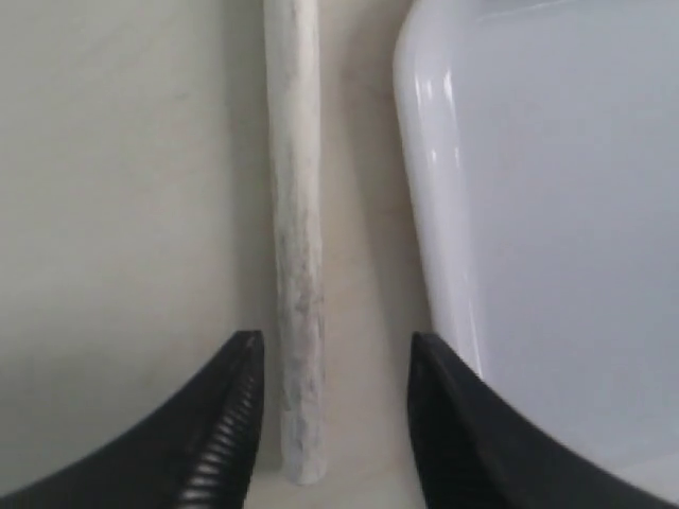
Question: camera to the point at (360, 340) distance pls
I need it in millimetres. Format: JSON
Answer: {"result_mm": 167}

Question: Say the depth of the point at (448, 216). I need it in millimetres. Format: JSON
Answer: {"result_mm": 158}

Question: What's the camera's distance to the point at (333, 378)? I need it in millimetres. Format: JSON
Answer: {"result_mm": 169}

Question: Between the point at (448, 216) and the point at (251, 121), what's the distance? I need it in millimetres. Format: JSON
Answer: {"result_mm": 64}

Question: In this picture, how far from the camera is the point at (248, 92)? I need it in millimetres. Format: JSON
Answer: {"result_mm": 144}

